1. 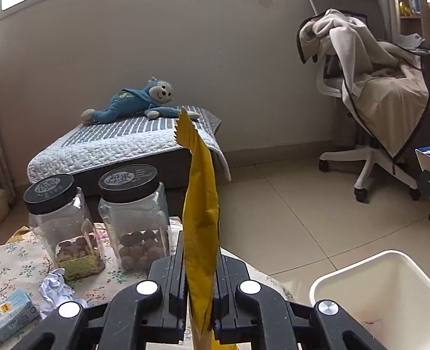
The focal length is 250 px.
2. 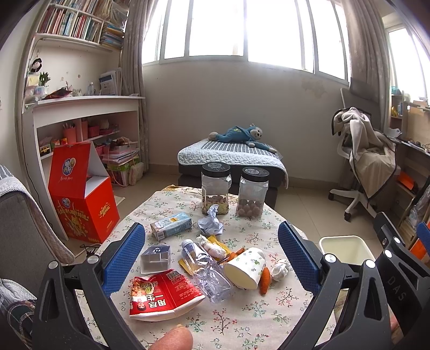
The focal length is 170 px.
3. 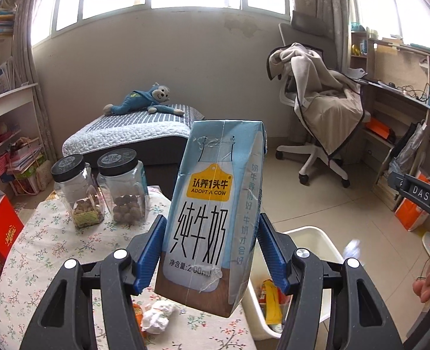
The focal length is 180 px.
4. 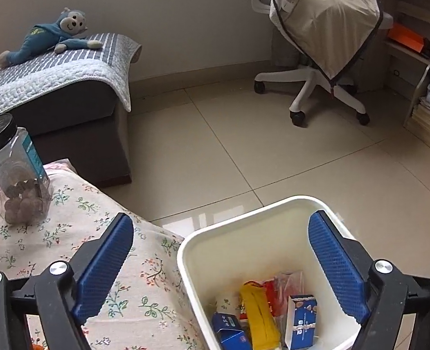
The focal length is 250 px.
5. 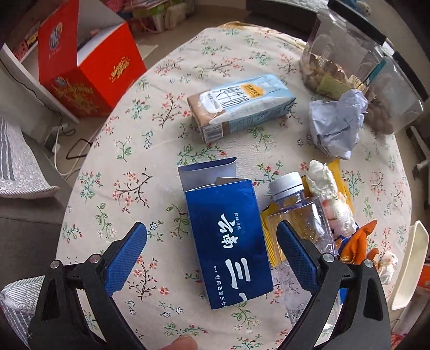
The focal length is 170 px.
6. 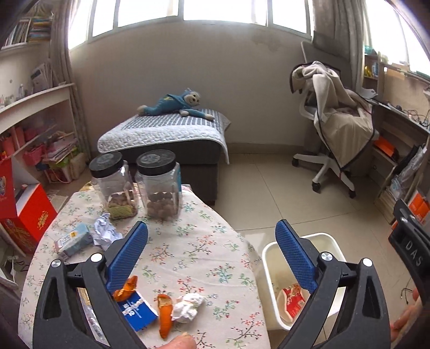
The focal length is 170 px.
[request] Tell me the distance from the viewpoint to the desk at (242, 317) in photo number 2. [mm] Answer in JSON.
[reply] {"value_mm": 233}
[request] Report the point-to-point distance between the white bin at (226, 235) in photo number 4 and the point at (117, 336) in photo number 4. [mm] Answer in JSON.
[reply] {"value_mm": 194}
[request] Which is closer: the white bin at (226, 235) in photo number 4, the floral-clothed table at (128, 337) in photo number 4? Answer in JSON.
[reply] {"value": "floral-clothed table"}
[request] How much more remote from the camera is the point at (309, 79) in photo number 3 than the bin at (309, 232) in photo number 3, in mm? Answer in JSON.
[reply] {"value_mm": 354}
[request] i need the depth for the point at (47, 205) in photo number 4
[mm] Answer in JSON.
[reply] {"value_mm": 345}
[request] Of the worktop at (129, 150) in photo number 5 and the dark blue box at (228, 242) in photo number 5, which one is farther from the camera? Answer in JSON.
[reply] {"value": "worktop"}
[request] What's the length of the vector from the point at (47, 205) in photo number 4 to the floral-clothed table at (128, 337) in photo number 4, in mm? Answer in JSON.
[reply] {"value_mm": 249}
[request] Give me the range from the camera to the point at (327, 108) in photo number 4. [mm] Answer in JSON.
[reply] {"value_mm": 1056}
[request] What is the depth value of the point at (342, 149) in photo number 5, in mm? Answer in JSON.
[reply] {"value_mm": 144}
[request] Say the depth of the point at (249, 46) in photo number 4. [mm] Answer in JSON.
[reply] {"value_mm": 1216}
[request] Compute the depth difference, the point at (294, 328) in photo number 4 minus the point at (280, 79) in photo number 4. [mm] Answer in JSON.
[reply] {"value_mm": -760}
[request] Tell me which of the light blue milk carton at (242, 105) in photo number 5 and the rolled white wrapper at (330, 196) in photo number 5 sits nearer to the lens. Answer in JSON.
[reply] {"value": "rolled white wrapper"}
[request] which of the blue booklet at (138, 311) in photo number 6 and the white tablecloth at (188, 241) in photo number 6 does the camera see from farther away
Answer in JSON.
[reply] {"value": "white tablecloth"}
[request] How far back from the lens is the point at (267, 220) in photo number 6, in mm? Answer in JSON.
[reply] {"value_mm": 747}
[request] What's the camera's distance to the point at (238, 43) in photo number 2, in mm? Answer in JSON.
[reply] {"value_mm": 1059}
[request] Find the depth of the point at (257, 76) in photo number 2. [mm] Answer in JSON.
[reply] {"value_mm": 1130}
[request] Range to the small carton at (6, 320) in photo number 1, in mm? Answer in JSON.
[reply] {"value_mm": 225}
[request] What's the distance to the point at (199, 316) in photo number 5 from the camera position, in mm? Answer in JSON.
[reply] {"value_mm": 136}
